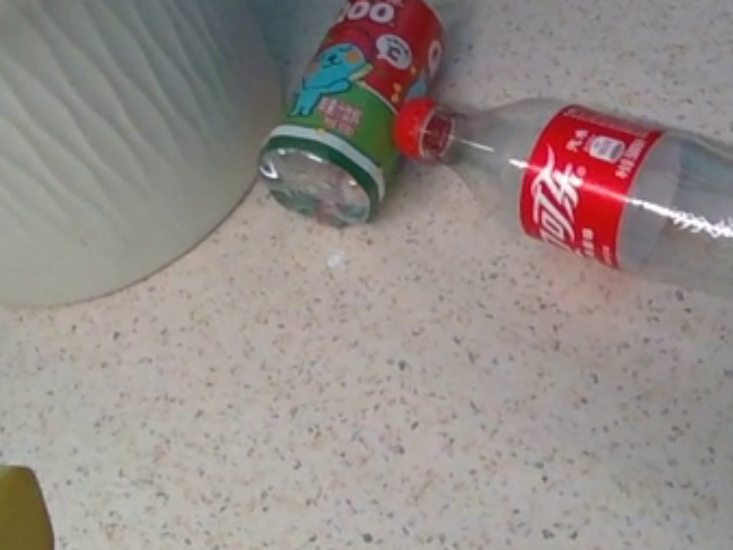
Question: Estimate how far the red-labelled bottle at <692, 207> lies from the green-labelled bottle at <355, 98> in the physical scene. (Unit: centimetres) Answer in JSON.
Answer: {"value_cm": 16.6}

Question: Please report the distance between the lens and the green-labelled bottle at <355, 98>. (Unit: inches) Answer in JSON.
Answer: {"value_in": 15.7}

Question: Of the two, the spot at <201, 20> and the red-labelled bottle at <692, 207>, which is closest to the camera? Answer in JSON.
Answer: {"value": "red-labelled bottle at <692, 207>"}

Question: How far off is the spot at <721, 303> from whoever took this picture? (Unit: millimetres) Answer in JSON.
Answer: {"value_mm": 344}

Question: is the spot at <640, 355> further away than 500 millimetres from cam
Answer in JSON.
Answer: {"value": false}

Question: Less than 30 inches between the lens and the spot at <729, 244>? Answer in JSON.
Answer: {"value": true}

